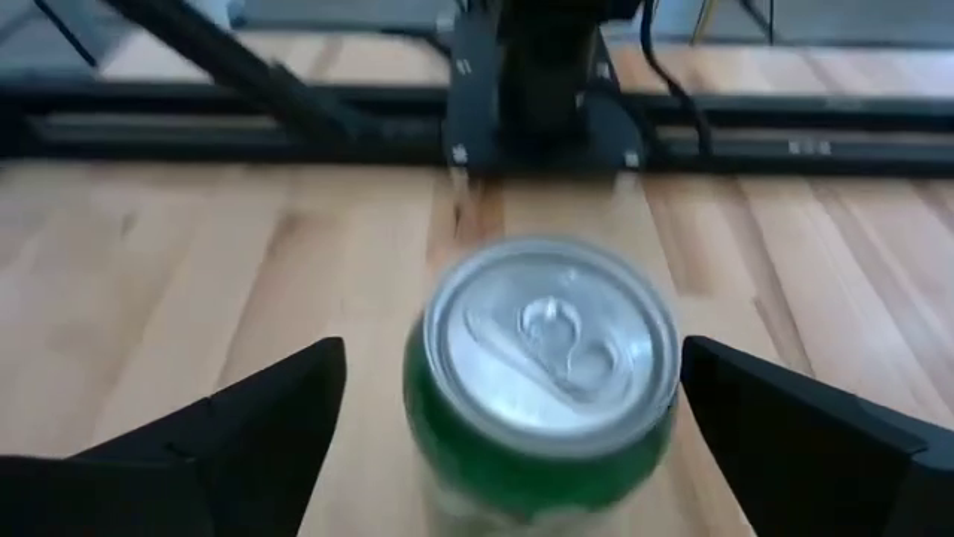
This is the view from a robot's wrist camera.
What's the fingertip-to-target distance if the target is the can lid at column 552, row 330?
It measures 10 mm.
